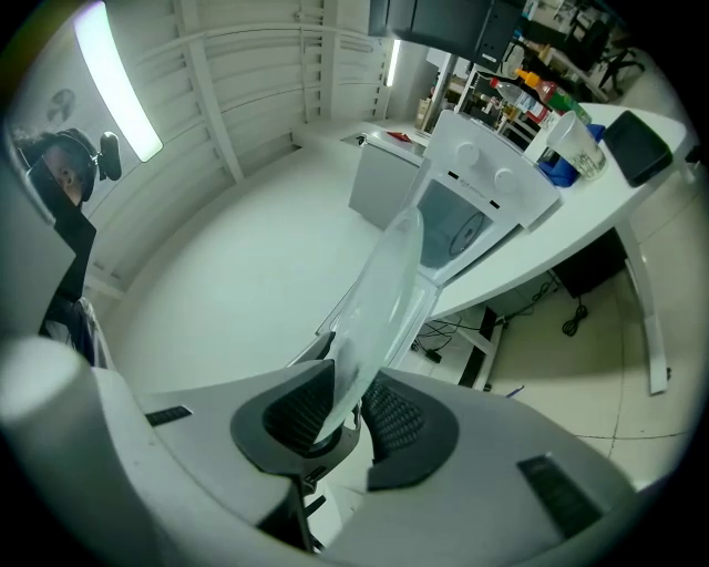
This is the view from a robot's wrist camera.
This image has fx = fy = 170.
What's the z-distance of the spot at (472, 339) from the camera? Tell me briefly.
Close to 36.4 inches.

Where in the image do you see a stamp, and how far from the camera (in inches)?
I can't spot any stamp.

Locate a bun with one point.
The camera can't see the bun from here.

